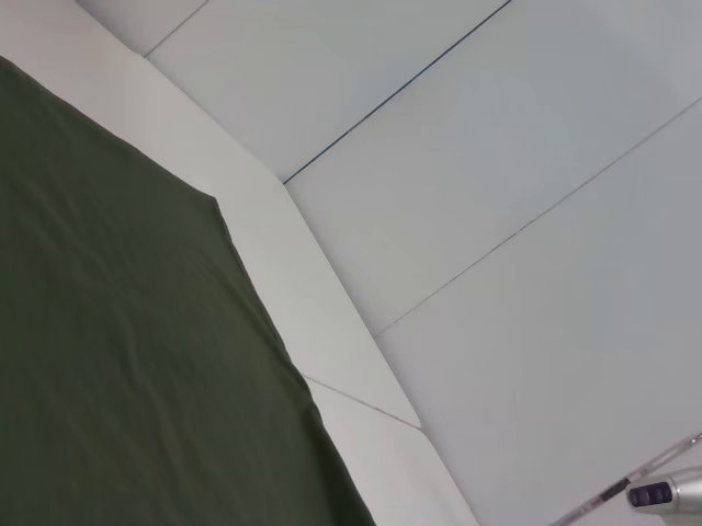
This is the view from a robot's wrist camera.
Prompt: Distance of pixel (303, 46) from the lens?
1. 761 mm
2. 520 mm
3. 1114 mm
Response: 3. 1114 mm

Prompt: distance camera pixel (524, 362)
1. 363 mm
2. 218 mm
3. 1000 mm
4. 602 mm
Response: 3. 1000 mm

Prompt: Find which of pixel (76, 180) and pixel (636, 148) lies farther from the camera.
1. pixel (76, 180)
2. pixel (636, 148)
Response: 2. pixel (636, 148)

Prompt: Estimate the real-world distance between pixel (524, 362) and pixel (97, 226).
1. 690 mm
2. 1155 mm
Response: 1. 690 mm

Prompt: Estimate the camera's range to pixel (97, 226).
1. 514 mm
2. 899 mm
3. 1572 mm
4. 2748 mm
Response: 1. 514 mm

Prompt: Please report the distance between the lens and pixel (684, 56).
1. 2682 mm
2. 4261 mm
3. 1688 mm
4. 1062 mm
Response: 4. 1062 mm

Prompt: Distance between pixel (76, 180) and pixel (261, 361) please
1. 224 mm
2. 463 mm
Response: 1. 224 mm

